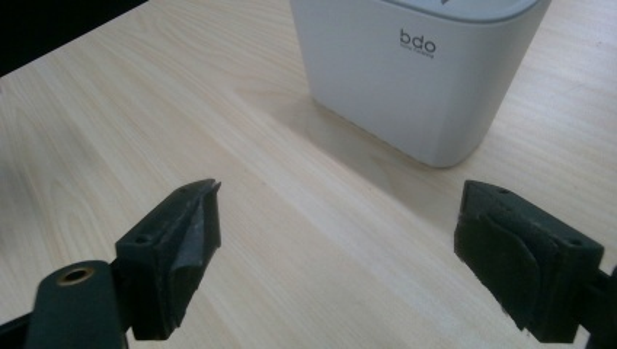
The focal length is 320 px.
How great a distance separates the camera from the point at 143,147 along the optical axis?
0.922 feet

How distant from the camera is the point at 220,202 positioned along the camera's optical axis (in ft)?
0.774

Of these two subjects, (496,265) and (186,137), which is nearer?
(496,265)

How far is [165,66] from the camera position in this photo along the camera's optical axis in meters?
0.348

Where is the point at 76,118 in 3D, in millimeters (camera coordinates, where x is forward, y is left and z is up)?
(320, 236, 57)

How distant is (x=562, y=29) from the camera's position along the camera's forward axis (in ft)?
0.948

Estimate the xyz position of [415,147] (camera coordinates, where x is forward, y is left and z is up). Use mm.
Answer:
(216, -73, 18)

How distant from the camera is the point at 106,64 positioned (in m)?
0.369

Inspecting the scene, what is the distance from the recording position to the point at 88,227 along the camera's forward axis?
24.1 centimetres

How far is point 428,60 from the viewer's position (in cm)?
15.7

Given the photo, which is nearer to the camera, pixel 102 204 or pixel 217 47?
pixel 102 204

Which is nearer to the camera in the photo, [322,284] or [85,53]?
[322,284]

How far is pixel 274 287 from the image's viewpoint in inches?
7.66

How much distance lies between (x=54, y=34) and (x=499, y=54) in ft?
1.922

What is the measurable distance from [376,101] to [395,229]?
0.280 feet

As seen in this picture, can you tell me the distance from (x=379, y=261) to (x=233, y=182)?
0.401 ft

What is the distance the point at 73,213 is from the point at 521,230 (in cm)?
29.7

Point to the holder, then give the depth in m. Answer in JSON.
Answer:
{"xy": [415, 71], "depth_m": 0.169}
